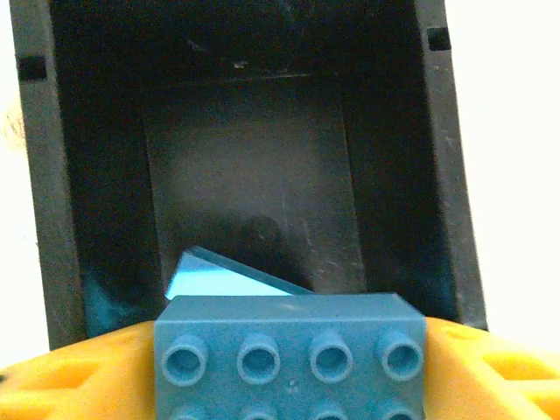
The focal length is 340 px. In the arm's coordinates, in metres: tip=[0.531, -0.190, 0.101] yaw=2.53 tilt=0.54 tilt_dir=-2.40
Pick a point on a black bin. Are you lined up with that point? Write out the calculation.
Black bin: pixel (52, 218)
Going straight down, the gripper lands at: (289, 335)
Gap right in the image ≈ -0.061 m
Gap up in the image ≈ 0.033 m
Image right, in the arm's axes = (cos(yaw), sin(yaw)) = (cos(2.53), sin(2.53)) = (-0.819, 0.574)
Image up, in the arm's axes = (-sin(yaw), cos(yaw)) = (-0.574, -0.819)
Move = gap right × image right + gap up × image up = -0.061 × (-0.819, 0.574) + 0.033 × (-0.574, -0.819) = (0.031, -0.062) m
New position = tip + move = (0.531, -0.190) + (0.031, -0.062) = (0.562, -0.252) m
Distance to move = √(0.031² + (-0.062)²) = 0.069 m
Lined up (within 0.02 m)? 0.069 ≥ 0.02, so no
